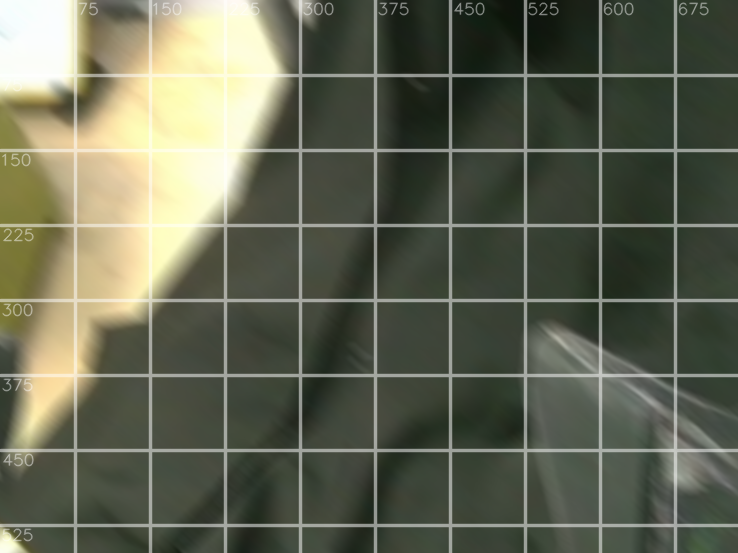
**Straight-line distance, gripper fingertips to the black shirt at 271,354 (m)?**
0.342 m.

